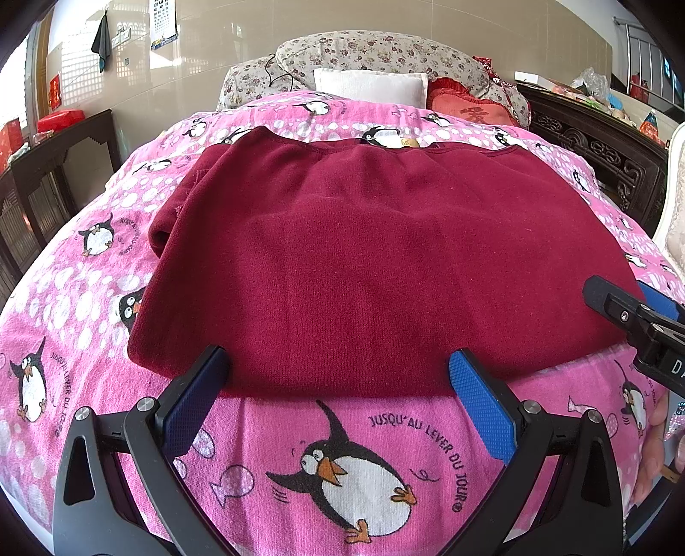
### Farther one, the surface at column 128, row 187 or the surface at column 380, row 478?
the surface at column 128, row 187

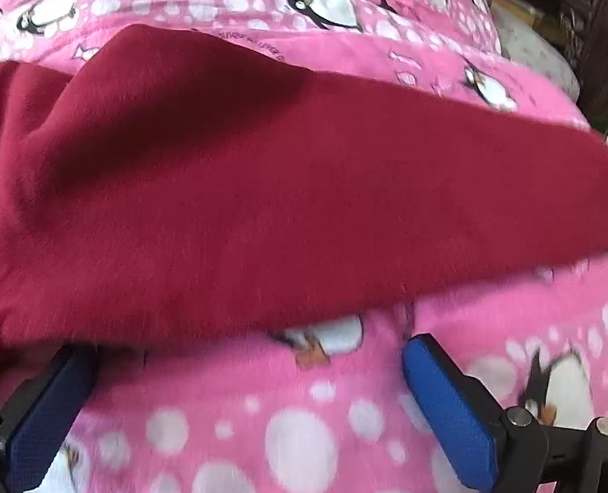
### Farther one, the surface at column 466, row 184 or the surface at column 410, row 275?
the surface at column 466, row 184

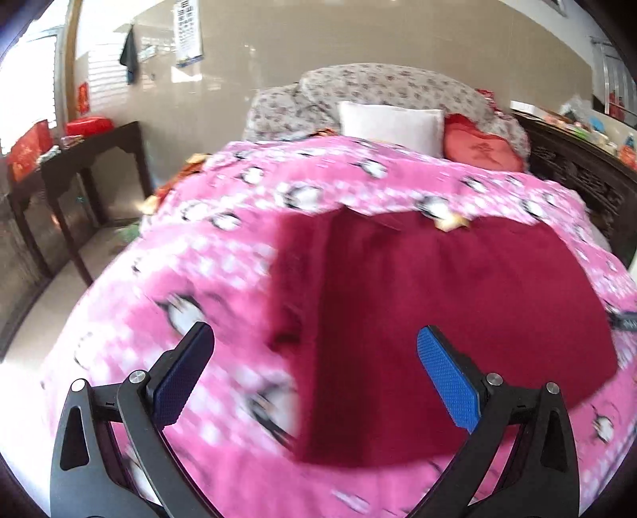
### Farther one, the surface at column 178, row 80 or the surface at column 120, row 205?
the surface at column 120, row 205

